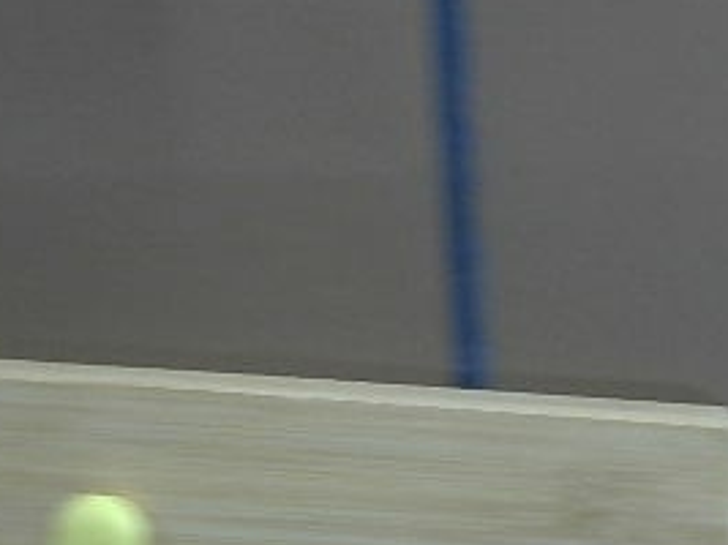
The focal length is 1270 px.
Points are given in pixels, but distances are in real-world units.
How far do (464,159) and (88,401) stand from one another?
119 mm

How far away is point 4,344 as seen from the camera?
363 mm

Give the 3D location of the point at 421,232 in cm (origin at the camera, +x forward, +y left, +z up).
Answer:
(34.9, -1.6, 1.1)

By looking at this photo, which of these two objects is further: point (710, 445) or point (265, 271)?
point (265, 271)

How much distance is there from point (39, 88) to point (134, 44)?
2.9cm

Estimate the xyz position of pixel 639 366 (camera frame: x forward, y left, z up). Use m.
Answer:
(0.347, -0.076, -0.026)

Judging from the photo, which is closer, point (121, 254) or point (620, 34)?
point (620, 34)

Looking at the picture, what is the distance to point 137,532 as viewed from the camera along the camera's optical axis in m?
0.350

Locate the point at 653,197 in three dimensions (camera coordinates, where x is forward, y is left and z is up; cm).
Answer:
(34.1, -7.9, 2.0)

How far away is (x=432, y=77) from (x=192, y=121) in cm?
6.7

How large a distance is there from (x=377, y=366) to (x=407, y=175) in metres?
0.054

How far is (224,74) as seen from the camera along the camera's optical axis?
349 millimetres

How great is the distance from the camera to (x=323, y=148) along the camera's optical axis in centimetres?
34.9

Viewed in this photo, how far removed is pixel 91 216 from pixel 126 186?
1.3cm

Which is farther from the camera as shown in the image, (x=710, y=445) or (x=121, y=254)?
(x=121, y=254)

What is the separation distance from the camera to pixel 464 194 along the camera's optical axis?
0.346 metres

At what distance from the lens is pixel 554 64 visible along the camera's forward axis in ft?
1.112

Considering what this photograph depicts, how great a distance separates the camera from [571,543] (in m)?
0.340

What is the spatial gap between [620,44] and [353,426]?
4.93 inches

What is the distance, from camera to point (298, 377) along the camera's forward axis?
0.357 meters

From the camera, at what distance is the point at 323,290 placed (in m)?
0.354
